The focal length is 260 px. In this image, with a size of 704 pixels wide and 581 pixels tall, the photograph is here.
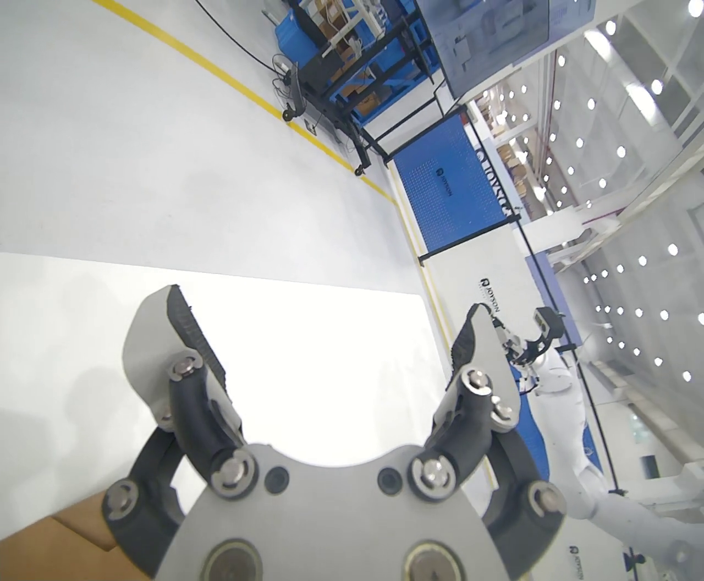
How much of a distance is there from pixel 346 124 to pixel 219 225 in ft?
6.15

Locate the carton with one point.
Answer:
(61,535)

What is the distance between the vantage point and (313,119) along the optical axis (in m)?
2.23

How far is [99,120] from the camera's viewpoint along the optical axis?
0.83 metres

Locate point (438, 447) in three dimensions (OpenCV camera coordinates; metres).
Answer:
(0.026, 0.038, 0.065)

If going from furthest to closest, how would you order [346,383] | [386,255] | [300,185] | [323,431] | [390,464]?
[386,255] > [300,185] > [346,383] > [323,431] > [390,464]

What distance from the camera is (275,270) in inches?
49.77

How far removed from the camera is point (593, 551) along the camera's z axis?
2.13 meters

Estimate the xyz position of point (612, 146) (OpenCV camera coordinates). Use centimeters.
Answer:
(377.7, -203.8, 325.4)

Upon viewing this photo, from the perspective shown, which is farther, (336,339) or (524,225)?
(524,225)

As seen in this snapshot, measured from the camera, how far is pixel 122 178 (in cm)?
83.6

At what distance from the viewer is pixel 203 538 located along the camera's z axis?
0.155ft

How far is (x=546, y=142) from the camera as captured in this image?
13.372ft

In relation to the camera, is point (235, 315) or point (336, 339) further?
point (336, 339)

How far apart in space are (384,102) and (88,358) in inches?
135.37

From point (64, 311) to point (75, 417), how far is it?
7.8 cm

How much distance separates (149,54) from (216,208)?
78.3cm

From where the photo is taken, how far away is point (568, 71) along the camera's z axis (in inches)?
127.57
